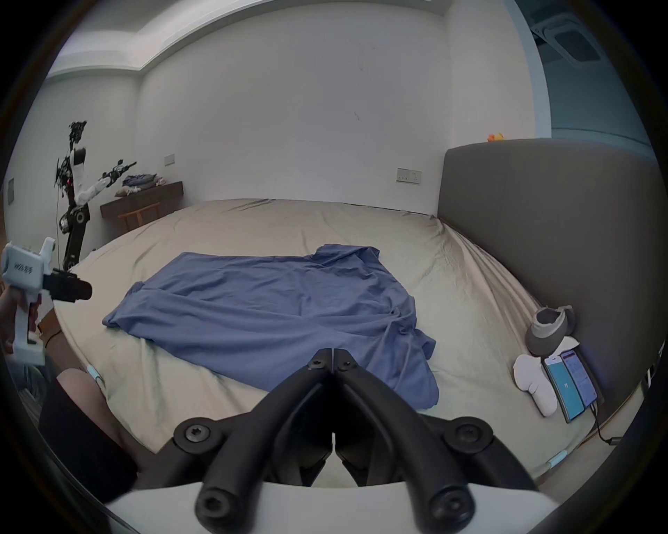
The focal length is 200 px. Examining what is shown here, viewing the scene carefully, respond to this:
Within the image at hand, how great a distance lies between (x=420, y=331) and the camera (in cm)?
29.2

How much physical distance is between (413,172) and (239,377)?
1439 millimetres

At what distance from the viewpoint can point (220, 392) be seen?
20.1 centimetres

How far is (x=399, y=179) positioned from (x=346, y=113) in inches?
23.31

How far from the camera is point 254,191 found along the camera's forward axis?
4.586ft

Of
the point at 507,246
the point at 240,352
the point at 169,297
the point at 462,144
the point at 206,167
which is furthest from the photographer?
the point at 206,167

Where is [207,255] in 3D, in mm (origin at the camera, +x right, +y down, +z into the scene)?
(-402, -37, 548)

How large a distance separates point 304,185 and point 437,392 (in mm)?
1414

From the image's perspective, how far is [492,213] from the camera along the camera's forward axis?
2.017ft

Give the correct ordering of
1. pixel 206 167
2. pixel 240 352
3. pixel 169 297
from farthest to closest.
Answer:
pixel 206 167 > pixel 169 297 > pixel 240 352

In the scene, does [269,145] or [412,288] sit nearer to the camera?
[412,288]

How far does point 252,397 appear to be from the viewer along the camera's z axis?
0.205m

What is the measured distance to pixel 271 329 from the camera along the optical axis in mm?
305

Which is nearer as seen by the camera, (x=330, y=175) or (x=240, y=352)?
(x=240, y=352)

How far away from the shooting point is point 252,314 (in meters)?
0.331

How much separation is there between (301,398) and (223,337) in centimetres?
27.6

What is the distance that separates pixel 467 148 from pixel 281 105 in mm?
1246

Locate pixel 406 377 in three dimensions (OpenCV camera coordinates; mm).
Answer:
(92, 139, 215)

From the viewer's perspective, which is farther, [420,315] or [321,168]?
[321,168]

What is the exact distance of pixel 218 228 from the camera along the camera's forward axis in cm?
79.5

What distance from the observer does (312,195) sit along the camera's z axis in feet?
4.490

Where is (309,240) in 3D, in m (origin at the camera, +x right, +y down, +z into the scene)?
(-0.086, -0.095, 0.686)

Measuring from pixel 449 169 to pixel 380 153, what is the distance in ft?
1.562
